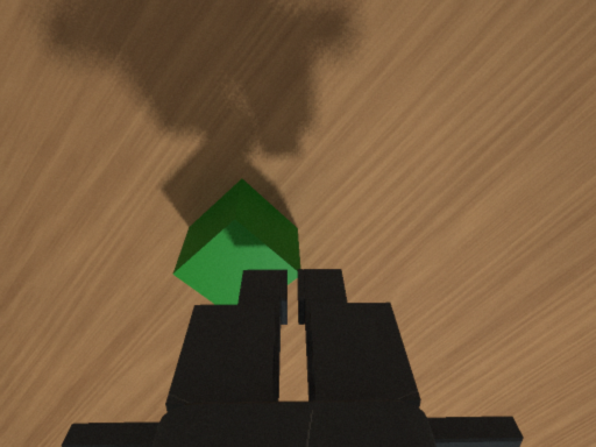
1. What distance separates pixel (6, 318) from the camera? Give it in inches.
8.5 inches
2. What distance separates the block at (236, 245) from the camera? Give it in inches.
6.2 inches
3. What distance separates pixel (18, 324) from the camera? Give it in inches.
8.6 inches
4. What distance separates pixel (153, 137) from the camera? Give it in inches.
6.8 inches
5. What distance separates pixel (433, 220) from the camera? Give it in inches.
7.8 inches
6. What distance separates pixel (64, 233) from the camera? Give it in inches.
7.6 inches
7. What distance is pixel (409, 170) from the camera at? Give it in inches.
7.2 inches
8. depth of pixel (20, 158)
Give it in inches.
6.9 inches
